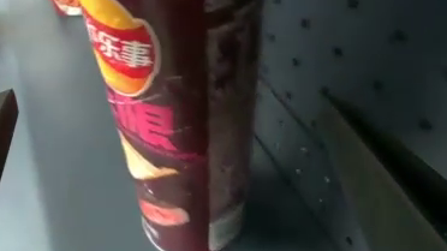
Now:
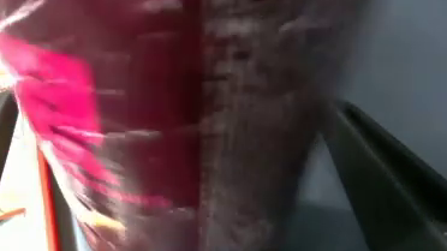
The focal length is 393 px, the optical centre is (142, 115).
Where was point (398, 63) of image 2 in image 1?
hidden
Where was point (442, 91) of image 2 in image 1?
hidden
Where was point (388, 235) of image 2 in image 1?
on the gripper
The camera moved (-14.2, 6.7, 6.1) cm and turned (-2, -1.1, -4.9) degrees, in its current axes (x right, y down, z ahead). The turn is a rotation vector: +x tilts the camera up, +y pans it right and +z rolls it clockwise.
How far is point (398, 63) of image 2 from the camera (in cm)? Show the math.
Same point in image 1: hidden, so can't triangulate
Estimated depth ≈ 22.5 cm
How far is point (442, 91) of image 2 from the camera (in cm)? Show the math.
Same point in image 1: hidden, so can't triangulate
Estimated depth ≈ 20.8 cm
